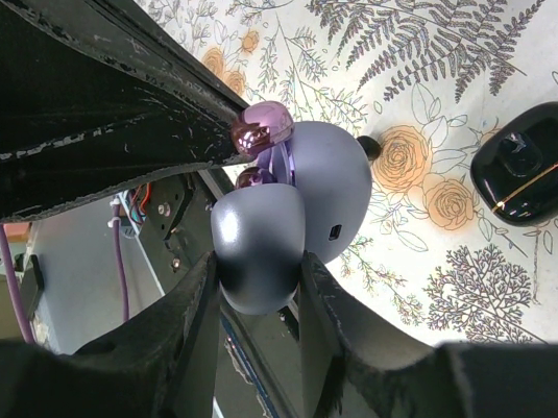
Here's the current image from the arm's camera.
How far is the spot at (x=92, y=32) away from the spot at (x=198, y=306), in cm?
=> roughly 6.3 cm
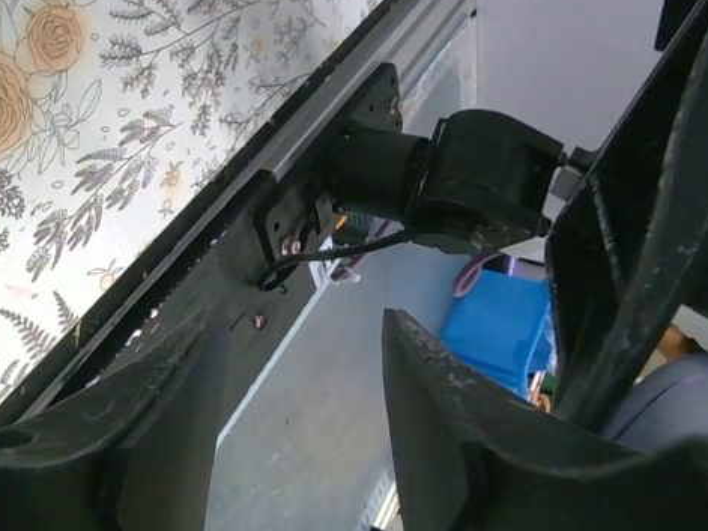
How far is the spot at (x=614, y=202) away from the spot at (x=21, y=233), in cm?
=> roughly 22.3 cm
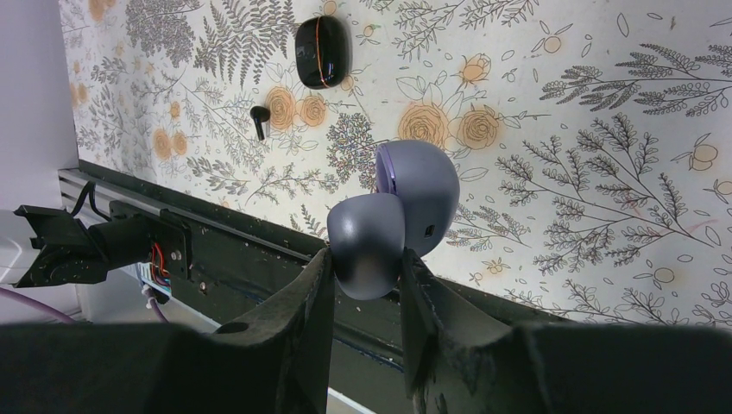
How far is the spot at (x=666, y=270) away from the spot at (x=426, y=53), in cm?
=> roughly 20.0 cm
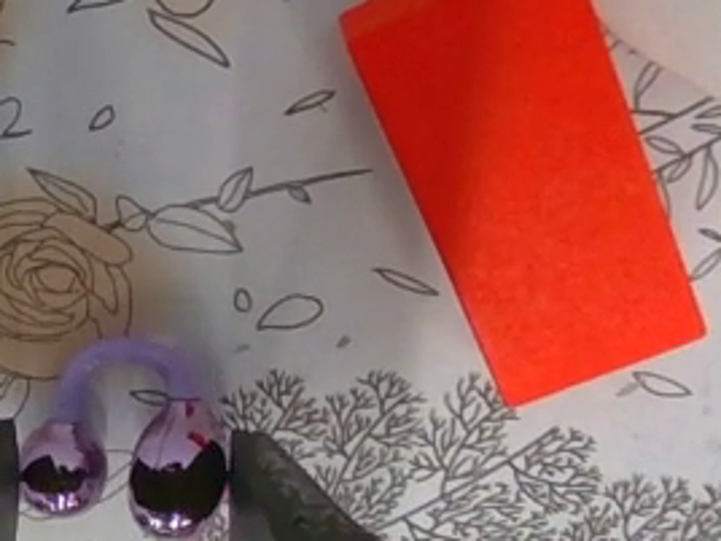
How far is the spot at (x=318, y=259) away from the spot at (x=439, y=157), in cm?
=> roughly 2.5 cm
